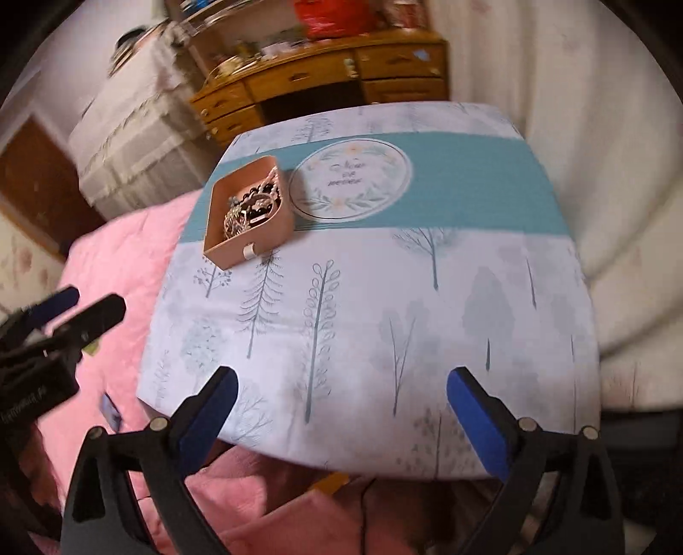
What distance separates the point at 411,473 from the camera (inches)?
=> 8.1
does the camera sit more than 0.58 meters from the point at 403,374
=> no
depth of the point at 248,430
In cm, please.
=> 26.1
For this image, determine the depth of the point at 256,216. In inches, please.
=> 14.3
